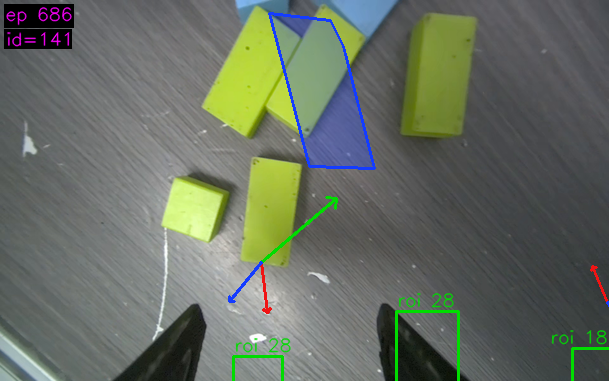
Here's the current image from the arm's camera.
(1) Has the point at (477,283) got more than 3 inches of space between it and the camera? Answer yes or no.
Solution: yes
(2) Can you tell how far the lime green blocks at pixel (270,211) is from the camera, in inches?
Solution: 5.0
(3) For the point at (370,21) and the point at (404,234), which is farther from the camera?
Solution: point at (404,234)
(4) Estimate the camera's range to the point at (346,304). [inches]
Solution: 5.8
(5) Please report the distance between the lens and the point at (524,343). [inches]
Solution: 5.9
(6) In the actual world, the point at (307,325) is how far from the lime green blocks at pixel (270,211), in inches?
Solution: 3.3
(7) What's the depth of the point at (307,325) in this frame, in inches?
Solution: 5.9
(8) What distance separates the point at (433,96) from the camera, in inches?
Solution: 4.7
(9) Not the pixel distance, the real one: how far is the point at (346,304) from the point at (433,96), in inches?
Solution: 5.2
